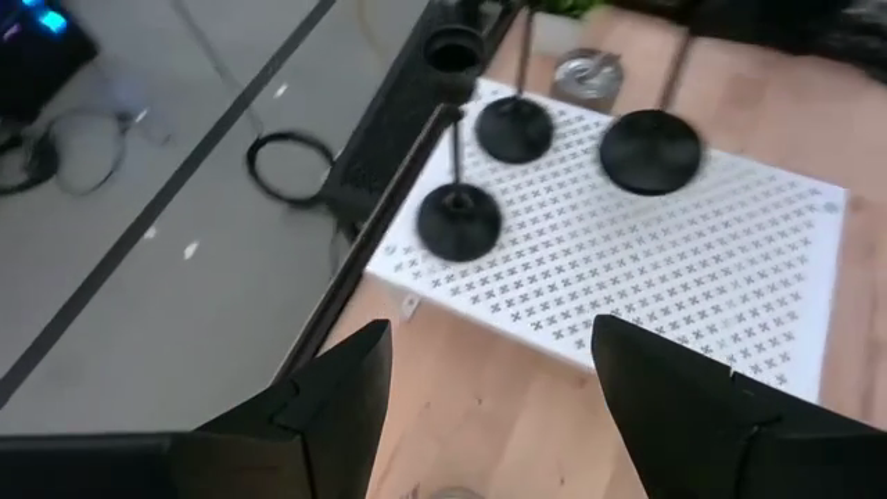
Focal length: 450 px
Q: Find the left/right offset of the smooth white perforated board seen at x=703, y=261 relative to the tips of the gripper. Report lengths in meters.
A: Best guess: 0.181 m to the right.
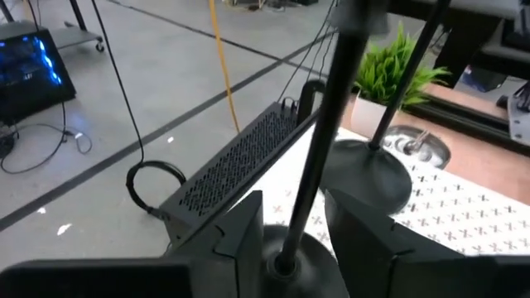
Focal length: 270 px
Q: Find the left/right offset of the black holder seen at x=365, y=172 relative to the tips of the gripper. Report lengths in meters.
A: Best guess: 0.053 m to the right.
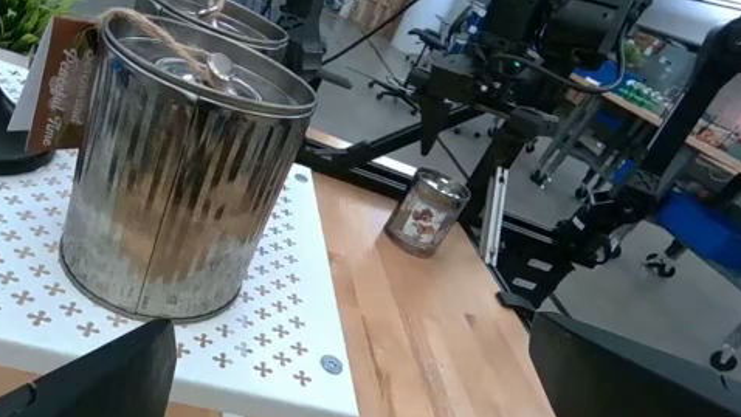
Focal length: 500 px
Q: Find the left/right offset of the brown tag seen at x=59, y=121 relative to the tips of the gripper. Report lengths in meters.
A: Best guess: 0.099 m to the left.
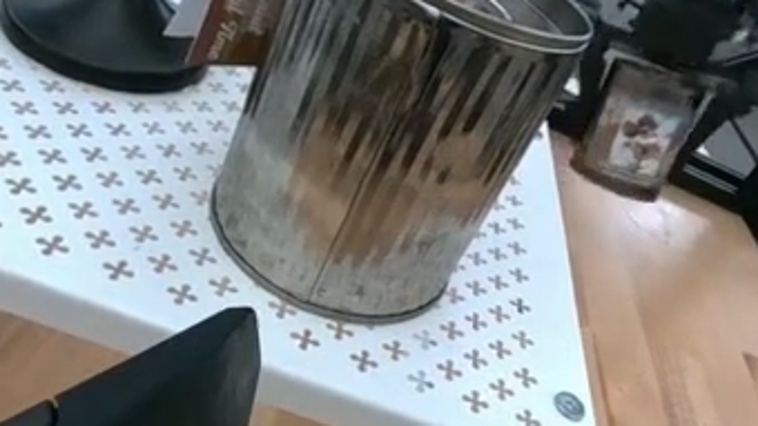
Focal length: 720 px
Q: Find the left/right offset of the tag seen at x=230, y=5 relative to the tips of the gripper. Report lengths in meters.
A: Best guess: 0.065 m to the left.
